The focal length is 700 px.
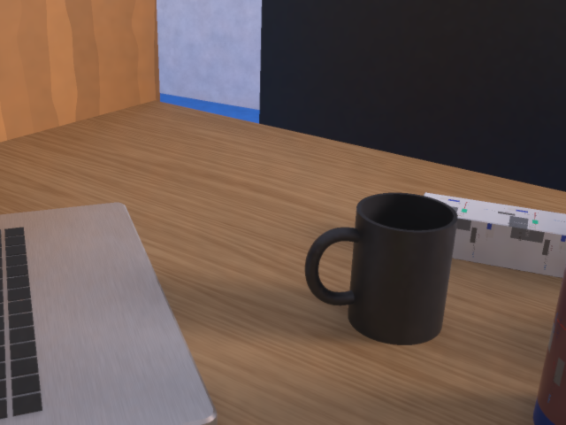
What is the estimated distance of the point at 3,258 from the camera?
0.569m

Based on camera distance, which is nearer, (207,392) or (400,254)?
(207,392)

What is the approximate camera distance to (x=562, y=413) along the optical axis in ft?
1.291

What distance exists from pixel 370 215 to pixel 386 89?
74.0cm

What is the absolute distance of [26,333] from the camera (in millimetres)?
470

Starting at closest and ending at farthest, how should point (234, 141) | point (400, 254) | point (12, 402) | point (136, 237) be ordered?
point (12, 402) < point (400, 254) < point (136, 237) < point (234, 141)

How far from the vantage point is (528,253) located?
598 mm

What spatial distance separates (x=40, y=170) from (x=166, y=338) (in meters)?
0.402

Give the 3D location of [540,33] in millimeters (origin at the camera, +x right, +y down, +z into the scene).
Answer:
(388, -270, 1048)

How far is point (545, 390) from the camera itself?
40.6 centimetres

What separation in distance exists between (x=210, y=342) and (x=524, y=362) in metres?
0.219

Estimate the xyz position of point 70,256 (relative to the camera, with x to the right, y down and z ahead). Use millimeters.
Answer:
(-176, 36, 577)

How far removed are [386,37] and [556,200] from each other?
52.8cm

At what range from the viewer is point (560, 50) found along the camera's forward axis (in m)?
1.040

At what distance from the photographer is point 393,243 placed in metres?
0.466

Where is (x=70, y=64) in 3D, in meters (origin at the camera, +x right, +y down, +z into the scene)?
(-0.289, -0.201, 0.945)

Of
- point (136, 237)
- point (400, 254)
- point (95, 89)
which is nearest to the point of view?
point (400, 254)

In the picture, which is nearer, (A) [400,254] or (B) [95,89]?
(A) [400,254]

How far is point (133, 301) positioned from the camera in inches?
20.27

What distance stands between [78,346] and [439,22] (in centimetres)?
86.9

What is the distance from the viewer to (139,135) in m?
0.930

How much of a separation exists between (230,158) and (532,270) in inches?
15.62
